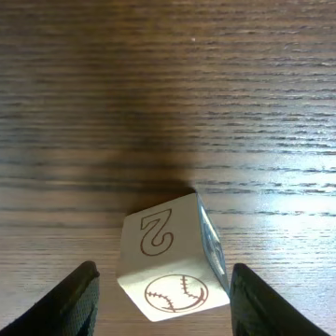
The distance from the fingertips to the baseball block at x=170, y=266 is 0.007 meters.
